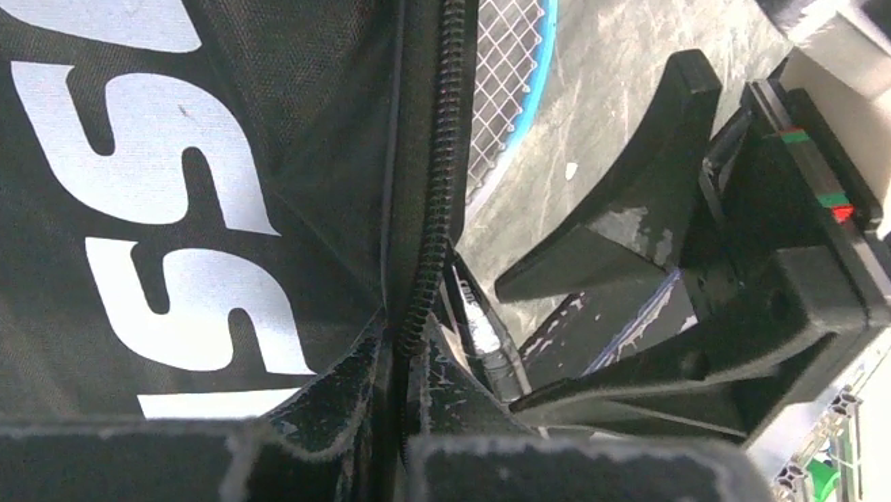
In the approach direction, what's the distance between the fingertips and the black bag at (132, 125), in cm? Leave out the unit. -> 7.8
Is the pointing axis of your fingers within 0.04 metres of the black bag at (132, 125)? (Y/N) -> N
